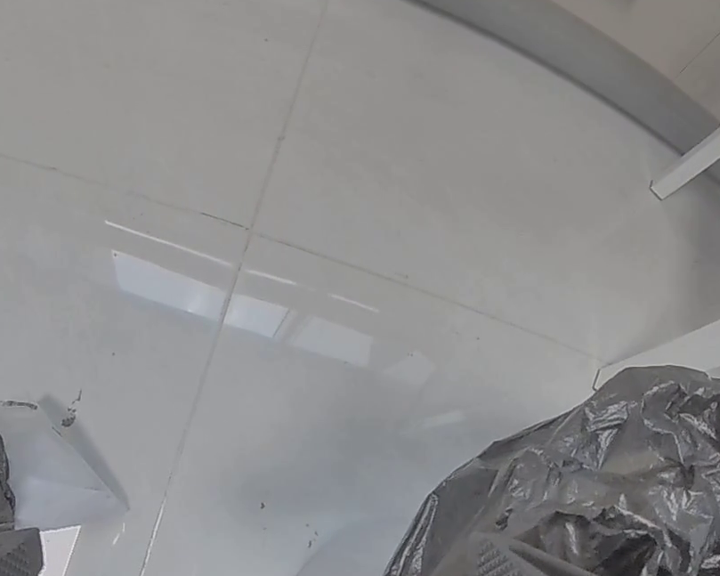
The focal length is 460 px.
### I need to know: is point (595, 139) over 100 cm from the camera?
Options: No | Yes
No

